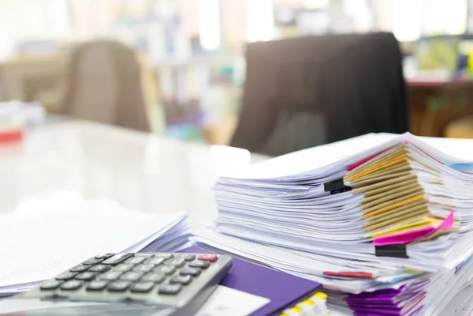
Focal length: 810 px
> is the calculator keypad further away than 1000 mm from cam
no
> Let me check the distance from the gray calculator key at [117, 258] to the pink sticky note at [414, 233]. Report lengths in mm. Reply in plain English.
Roughly 217 mm.
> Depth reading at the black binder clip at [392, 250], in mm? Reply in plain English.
The camera is 576 mm from the black binder clip at [392, 250].
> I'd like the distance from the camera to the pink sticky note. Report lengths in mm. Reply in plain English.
560 mm from the camera.
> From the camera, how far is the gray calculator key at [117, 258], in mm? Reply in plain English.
Somewhere near 605 mm.
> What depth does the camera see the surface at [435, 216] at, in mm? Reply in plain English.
Its depth is about 569 mm.
